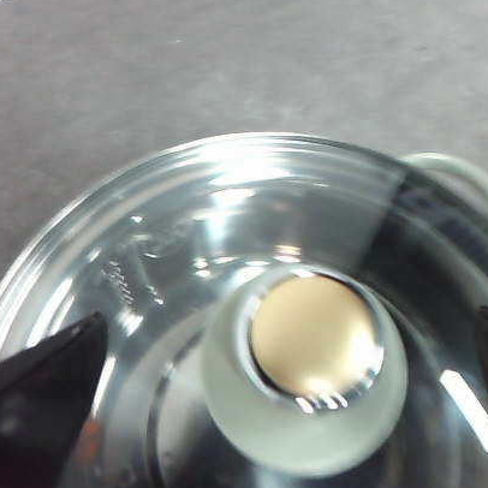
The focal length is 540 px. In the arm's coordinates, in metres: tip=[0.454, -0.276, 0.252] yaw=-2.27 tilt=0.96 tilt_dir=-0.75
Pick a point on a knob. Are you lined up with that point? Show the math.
Knob: pixel (305, 380)
Going straight down, the gripper lands at: (283, 377)
Error right in the picture ≈ 0.007 m
Error up in the picture ≈ -0.001 m
Picture right, in the arm's axes = (cos(yaw), sin(yaw)) = (cos(-2.27), sin(-2.27)) = (-0.644, -0.765)
Picture up, in the arm's axes = (-sin(yaw), cos(yaw)) = (0.765, -0.644)
Move = error right · picture right + error up · picture up = 0.007 · (-0.644, -0.765) + (-0.001) · (0.765, -0.644) = (-0.005, -0.005) m
Target = tip + move = (0.454, -0.276) + (-0.005, -0.005) = (0.449, -0.281) m
Distance to move = √((-0.005)² + (-0.005)²) = 0.007 m
Lined up (within 0.02 m)? 0.007 < 0.02, so yes
